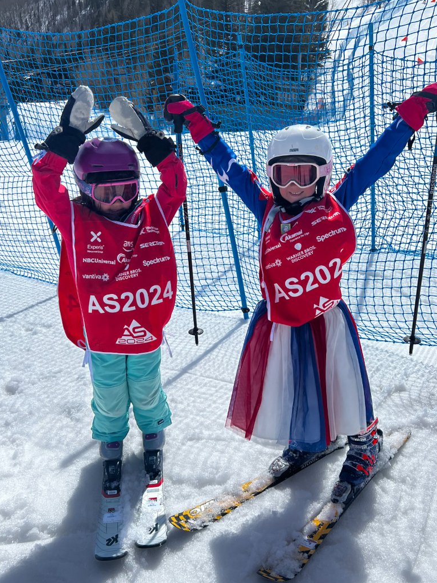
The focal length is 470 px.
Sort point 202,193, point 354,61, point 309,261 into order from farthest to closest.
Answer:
1. point 202,193
2. point 354,61
3. point 309,261

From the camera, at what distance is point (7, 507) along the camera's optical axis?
2562 mm

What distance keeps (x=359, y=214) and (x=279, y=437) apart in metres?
4.48

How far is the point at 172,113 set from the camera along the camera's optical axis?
2719 millimetres

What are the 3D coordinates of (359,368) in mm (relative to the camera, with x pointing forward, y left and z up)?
(2396, -718, -395)

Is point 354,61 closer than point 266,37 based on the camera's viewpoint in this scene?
Yes

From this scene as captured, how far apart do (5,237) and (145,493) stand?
18.5 feet

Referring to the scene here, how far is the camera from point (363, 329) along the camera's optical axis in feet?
13.3

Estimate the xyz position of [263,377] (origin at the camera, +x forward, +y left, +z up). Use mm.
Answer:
(2423, -233, -442)

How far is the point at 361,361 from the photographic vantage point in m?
2.42

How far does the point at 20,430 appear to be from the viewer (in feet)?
10.4

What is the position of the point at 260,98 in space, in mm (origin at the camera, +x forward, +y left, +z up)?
(5094, -443, 2034)

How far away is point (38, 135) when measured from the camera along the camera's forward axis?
1089 centimetres

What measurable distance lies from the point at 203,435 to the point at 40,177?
1.82 m

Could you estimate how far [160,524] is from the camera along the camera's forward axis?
239 cm

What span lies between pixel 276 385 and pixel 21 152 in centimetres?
918

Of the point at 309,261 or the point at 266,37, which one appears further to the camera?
the point at 266,37

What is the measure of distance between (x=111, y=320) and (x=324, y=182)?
1.25m

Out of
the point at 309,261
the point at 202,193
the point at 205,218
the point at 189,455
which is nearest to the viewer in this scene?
the point at 309,261

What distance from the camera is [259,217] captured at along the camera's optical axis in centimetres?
254

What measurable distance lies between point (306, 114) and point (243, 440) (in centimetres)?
708

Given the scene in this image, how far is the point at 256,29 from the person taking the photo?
1803 centimetres

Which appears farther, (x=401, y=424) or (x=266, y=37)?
(x=266, y=37)
